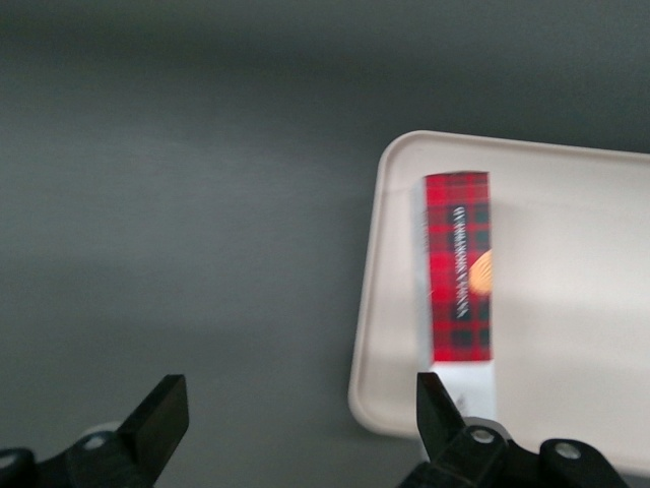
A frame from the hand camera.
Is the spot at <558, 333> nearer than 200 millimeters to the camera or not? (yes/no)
no

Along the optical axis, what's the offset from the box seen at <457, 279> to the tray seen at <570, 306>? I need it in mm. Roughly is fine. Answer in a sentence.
The depth of the tray seen at <570, 306> minus the depth of the box seen at <457, 279> comes out to 98 millimeters.

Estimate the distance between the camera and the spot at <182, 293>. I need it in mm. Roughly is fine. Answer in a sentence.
Seen from the camera, the spot at <182, 293> lies at a depth of 372 millimeters.

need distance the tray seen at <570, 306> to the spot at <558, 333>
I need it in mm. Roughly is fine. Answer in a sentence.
Going straight from the tray seen at <570, 306> to the spot at <558, 333> covers 26 millimeters.

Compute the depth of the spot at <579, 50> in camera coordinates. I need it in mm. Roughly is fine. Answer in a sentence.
The range from the camera to the spot at <579, 50> is 331 millimeters.

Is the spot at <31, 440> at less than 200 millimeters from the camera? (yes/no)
no

